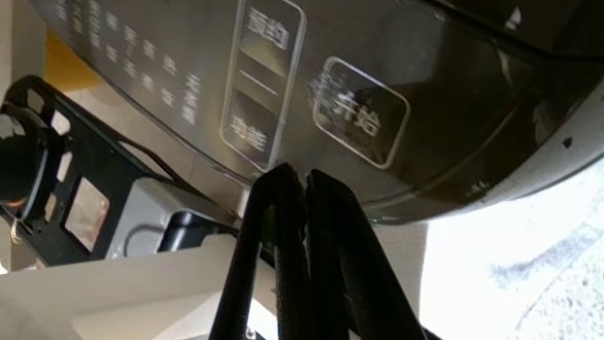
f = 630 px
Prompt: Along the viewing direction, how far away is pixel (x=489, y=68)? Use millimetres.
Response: About 123 mm.

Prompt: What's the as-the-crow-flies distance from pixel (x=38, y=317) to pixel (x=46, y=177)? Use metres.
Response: About 0.319 m.

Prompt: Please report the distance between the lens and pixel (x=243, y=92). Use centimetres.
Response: About 16.7 cm.

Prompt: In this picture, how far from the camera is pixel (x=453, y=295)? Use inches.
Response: About 15.2 in.

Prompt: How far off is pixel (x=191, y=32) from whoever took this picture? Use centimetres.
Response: About 17.2 cm.

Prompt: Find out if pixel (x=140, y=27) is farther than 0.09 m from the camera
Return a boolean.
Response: True

